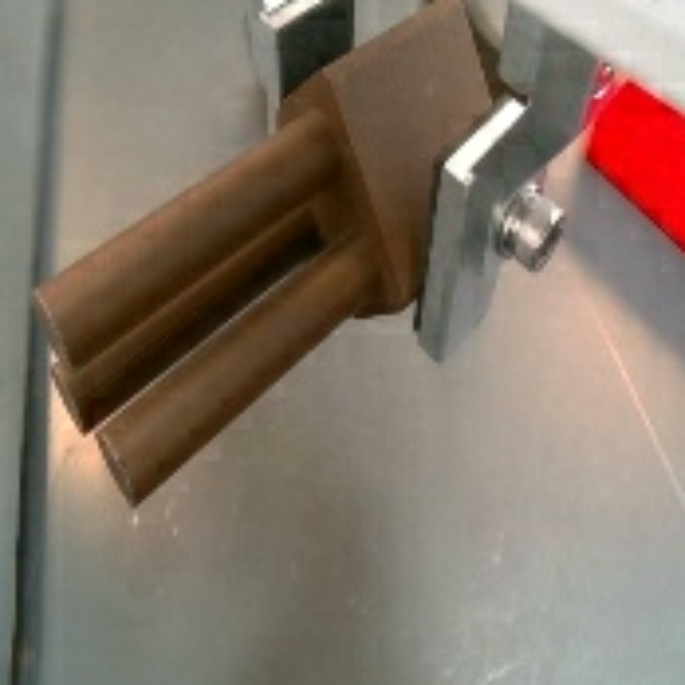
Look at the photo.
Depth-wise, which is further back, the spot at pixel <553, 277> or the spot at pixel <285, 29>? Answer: the spot at pixel <553, 277>
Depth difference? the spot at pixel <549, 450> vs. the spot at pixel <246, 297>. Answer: roughly 11.9cm
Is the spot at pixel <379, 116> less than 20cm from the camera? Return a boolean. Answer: true
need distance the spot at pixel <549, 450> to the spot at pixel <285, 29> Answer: roughly 17.1cm
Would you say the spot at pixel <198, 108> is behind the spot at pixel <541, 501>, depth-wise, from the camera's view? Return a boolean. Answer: true
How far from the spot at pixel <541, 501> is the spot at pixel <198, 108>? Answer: roughly 24.7cm
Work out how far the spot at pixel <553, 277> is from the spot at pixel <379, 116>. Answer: roughly 18.8cm
